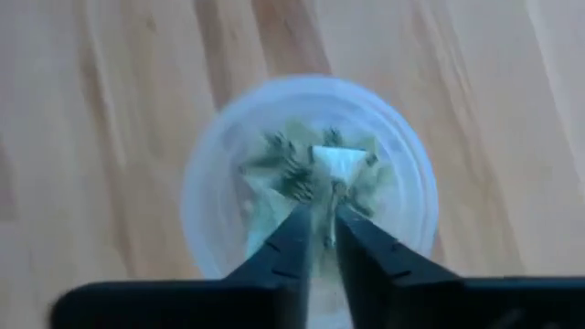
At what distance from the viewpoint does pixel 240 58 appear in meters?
0.223

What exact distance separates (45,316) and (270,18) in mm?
294

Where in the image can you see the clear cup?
(210, 183)

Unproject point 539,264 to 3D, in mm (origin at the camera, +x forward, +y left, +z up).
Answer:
(188, -155, -64)

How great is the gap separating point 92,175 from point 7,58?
13.1cm

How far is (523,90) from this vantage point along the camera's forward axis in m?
0.194

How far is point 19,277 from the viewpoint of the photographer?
239 millimetres

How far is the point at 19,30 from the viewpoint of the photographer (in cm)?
25.0

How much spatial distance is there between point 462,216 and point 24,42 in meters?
0.373

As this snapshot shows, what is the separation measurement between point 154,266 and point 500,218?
247 millimetres

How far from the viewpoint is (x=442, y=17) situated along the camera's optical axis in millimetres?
204

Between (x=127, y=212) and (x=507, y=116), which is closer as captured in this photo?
(x=507, y=116)

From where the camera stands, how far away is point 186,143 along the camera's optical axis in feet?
0.738

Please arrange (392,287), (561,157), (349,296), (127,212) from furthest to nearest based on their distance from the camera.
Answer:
(127,212) → (561,157) → (349,296) → (392,287)

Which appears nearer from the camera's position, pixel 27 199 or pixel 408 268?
pixel 408 268

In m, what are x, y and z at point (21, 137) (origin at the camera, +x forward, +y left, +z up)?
(0.245, 0.231, 0.023)

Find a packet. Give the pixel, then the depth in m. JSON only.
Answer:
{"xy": [340, 166], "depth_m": 0.132}

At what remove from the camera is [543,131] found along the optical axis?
0.191 meters

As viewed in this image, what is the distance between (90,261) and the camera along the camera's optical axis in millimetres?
231
